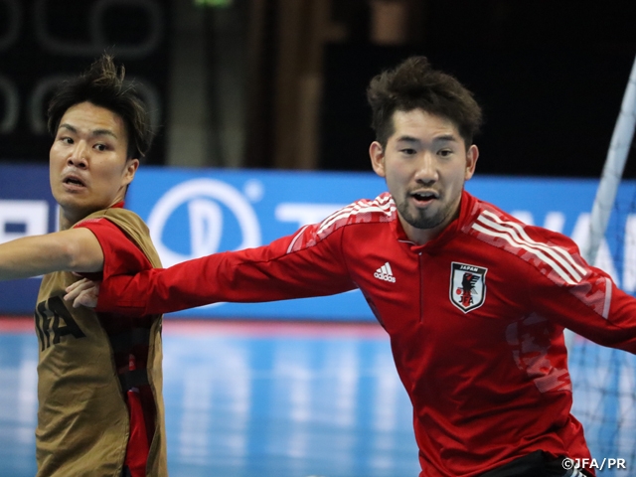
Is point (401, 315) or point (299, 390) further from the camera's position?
point (299, 390)

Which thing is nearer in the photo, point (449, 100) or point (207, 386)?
point (449, 100)

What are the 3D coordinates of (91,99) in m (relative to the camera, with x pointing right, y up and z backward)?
(-0.70, 0.43, -5.64)

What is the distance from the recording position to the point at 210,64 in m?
27.0

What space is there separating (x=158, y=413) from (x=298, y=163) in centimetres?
2135

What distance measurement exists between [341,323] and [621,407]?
6106mm

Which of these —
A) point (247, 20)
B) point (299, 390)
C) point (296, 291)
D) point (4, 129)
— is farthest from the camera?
point (247, 20)

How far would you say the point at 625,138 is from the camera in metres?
7.43

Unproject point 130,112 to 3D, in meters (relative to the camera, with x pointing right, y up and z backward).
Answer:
(-0.59, 0.39, -5.68)

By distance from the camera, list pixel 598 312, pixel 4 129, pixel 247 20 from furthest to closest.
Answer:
pixel 247 20
pixel 4 129
pixel 598 312

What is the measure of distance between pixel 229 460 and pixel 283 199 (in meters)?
7.70

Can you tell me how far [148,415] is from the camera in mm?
5320

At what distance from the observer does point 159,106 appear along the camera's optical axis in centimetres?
2134

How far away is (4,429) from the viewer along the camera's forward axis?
10.7 metres

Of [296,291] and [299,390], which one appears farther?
[299,390]

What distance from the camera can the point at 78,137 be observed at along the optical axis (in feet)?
18.1

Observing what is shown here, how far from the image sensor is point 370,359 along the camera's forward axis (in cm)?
1515

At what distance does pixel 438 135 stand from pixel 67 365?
1.27 meters

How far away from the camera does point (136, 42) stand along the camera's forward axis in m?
21.3

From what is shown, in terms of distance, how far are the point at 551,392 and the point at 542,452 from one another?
0.65ft

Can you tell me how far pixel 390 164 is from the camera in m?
5.30

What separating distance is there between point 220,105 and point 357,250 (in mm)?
22010

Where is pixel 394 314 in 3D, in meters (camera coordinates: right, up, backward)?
(0.23, -0.23, -5.43)
